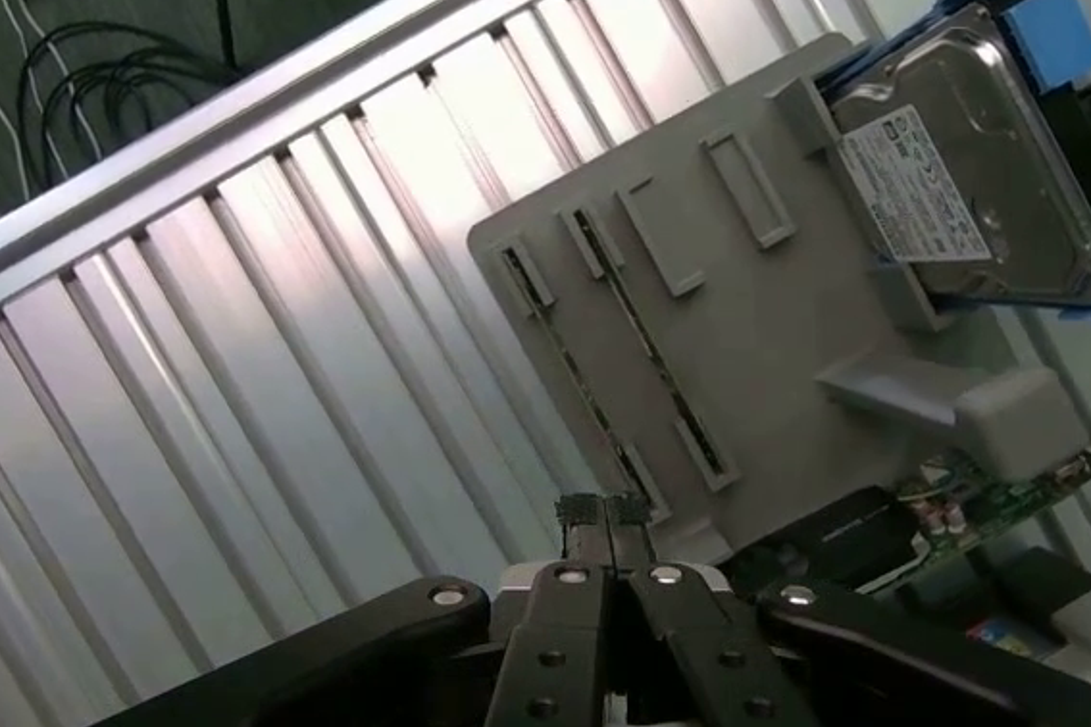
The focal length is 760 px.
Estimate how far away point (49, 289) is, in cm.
36.2
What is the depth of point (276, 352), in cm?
36.4
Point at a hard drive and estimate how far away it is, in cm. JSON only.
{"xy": [995, 185], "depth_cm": 24.2}
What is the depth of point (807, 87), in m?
0.320
